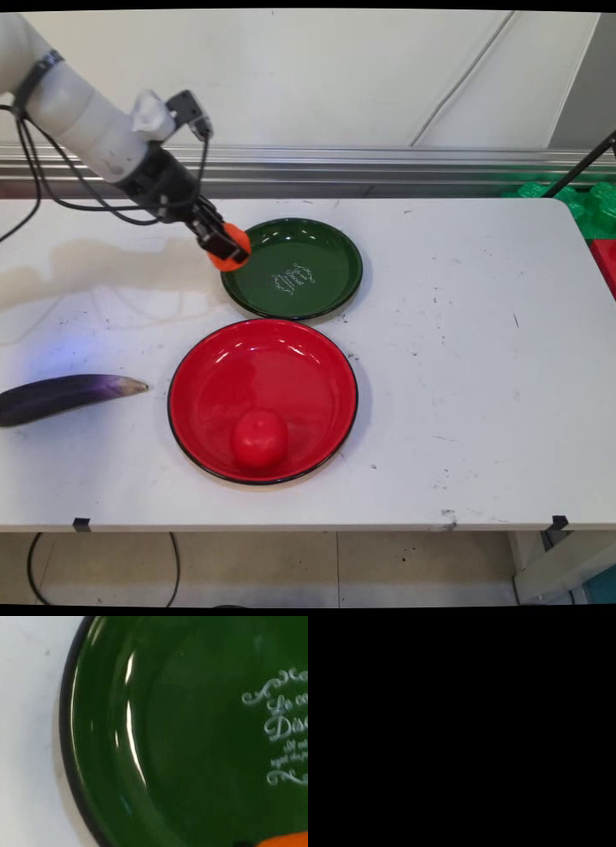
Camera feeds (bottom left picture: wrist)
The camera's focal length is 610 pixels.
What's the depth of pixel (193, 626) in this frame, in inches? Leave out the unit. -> 12.7
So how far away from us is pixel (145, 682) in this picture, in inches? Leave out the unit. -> 12.4
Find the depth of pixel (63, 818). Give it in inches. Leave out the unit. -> 11.7
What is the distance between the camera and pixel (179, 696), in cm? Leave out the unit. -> 31.4
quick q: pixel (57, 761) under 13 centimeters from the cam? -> No
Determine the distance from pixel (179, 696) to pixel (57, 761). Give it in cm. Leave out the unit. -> 6.9
